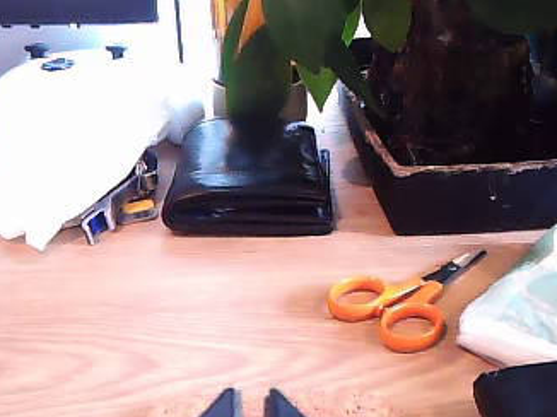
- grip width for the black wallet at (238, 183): 0.087 m
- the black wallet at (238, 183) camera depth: 0.426 m
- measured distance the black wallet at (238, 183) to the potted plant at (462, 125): 0.145 m
